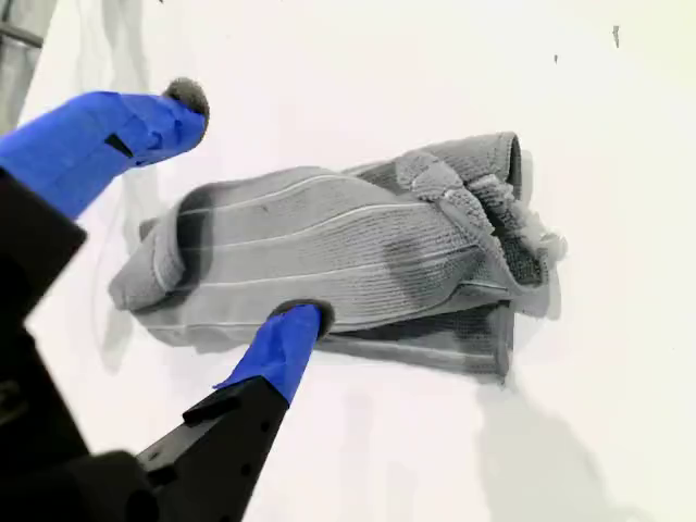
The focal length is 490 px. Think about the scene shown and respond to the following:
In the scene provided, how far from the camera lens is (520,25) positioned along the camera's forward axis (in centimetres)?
21.5

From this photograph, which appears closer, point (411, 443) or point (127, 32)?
point (411, 443)

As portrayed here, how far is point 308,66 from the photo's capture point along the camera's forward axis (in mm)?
294

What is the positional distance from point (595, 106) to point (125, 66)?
15.46 inches

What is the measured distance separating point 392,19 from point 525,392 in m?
0.195

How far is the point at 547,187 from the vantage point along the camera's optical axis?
206 mm

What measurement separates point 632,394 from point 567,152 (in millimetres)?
96

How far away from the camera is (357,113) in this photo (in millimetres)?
270

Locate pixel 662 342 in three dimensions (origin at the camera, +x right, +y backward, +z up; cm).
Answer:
(10.8, -17.1, -2.8)

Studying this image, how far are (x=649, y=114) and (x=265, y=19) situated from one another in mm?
237

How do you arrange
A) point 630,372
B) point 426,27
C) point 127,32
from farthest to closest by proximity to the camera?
point 127,32 → point 426,27 → point 630,372

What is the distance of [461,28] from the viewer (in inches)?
9.15

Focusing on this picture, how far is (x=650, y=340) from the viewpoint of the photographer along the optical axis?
17.4 cm

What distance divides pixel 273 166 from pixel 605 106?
188 millimetres

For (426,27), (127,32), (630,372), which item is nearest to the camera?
(630,372)

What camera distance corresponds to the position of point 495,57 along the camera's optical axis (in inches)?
8.76

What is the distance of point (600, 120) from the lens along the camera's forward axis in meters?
0.194

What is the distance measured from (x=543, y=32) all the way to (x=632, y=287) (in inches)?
4.44

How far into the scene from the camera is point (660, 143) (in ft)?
0.581

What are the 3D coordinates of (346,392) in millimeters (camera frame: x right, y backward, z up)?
(-3, -254, -68)

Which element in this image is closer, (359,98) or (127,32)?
(359,98)

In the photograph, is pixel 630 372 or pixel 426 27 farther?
pixel 426 27

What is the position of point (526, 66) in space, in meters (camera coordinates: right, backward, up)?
(0.076, -0.214, 0.084)
